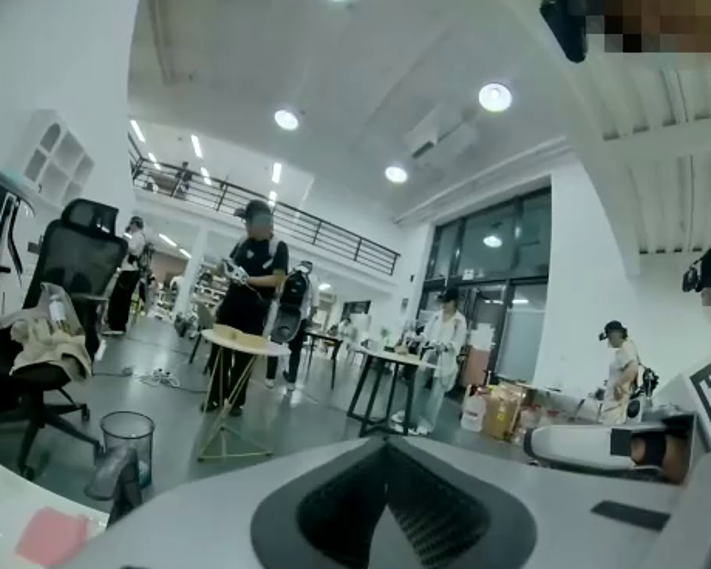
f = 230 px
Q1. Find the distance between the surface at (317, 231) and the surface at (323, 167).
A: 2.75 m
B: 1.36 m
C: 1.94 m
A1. C

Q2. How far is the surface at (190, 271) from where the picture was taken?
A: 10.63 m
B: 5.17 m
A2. B

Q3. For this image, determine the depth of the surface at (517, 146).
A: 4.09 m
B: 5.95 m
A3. A

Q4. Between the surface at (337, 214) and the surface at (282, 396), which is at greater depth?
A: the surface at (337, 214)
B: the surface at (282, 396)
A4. A

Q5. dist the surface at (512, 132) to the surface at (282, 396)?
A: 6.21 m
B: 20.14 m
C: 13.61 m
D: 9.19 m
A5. A

